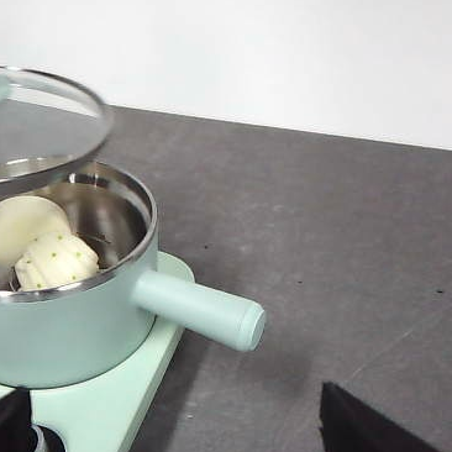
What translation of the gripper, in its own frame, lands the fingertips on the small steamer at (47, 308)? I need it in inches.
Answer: Left by 2.9 inches / down by 2.6 inches / forward by 7.5 inches
